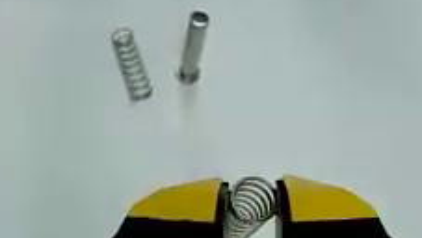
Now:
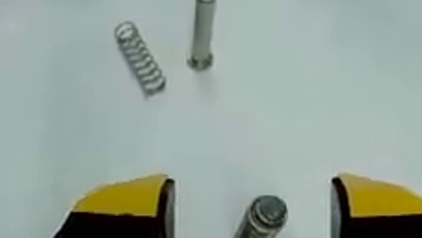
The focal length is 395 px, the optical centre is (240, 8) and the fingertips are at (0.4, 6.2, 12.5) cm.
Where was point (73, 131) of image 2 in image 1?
[61, 127]
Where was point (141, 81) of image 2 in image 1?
[130, 87]
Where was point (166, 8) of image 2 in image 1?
[163, 15]
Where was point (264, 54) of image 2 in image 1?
[250, 76]
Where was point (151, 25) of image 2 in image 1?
[146, 32]
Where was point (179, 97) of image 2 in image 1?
[163, 106]
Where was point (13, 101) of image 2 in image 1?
[7, 92]
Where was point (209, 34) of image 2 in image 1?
[198, 53]
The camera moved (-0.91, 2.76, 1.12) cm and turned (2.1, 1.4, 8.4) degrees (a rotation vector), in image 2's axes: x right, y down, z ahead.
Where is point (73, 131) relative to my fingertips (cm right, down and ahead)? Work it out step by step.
Same point in image 1: (61, 127)
Lens distortion: too large to triangulate
Depth by eye: about 20.2 cm
Right of the camera: about -9.5 cm
Down from the camera: about 7.0 cm
From the fingertips = (right, down, depth) - fingertips = (-9.5, 7.0, 20.2) - (0.4, 6.2, 12.5) = (-9.9, 0.8, 7.7) cm
Would closing now pinch that exact spot? no
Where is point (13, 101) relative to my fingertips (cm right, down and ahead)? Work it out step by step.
Same point in image 1: (7, 92)
Lens distortion: too large to triangulate
Depth by eye: about 20.7 cm
Right of the camera: about -13.8 cm
Down from the camera: about 5.6 cm
From the fingertips = (right, down, depth) - fingertips = (-13.8, 5.6, 20.7) - (0.4, 6.2, 12.5) = (-14.2, -0.6, 8.2) cm
Would closing now pinch that exact spot? no
